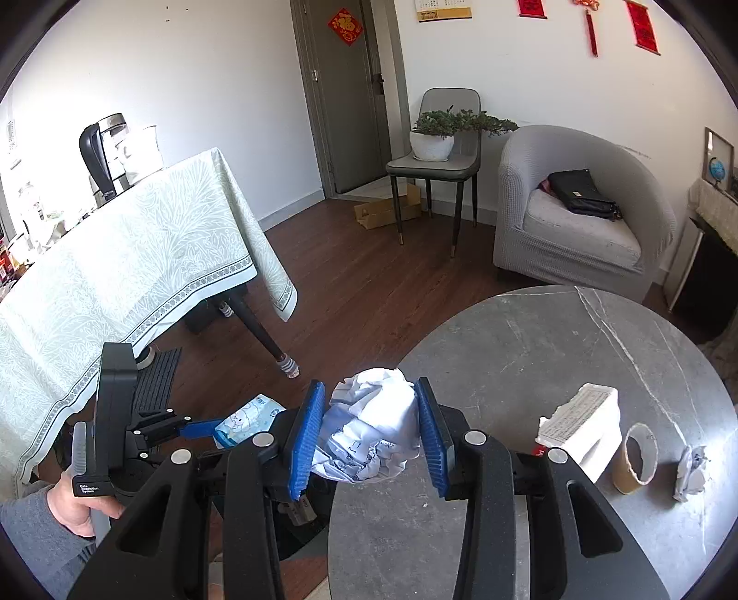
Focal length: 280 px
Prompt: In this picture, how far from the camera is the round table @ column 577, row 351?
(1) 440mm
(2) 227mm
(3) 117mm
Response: 2

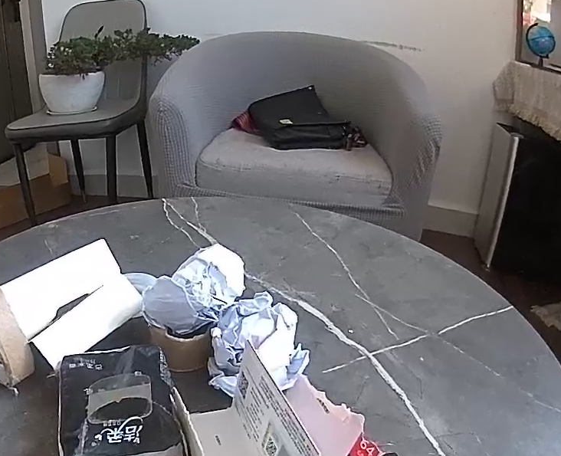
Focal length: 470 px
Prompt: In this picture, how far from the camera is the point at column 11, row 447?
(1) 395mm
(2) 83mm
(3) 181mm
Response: 3

